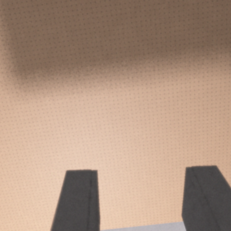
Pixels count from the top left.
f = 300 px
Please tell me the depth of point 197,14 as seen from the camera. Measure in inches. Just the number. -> 35.3
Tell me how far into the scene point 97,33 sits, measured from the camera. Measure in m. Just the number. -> 0.909
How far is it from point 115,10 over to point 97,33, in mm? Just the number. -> 85
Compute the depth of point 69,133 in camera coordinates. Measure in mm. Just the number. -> 1044
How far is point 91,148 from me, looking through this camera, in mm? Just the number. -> 1071
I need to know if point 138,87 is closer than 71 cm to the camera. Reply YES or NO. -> NO
